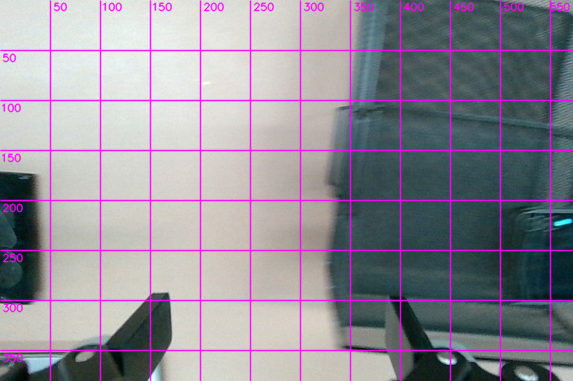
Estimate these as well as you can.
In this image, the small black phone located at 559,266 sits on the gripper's right.
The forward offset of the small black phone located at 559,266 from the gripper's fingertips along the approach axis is 14 centimeters.
